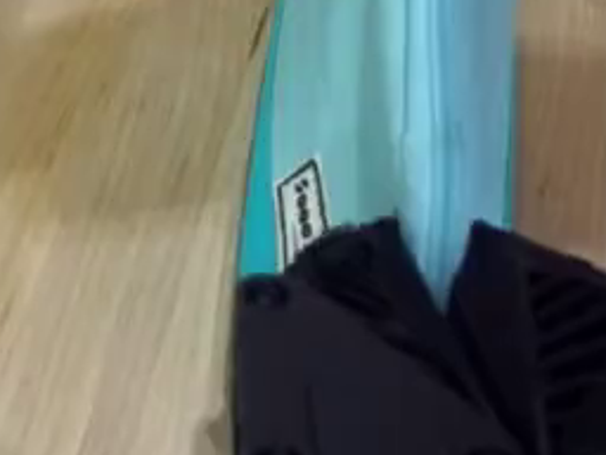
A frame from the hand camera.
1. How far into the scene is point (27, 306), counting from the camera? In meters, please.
I'd estimate 0.273 m.
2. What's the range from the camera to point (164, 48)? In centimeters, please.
Around 32.9 cm.
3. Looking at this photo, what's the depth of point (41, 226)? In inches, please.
Its depth is about 11.3 in.
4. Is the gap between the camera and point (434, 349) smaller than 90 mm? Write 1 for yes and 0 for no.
0
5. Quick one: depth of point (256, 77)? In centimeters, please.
I'd say 32.6 cm.
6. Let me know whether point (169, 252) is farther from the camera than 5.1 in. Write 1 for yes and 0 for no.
1
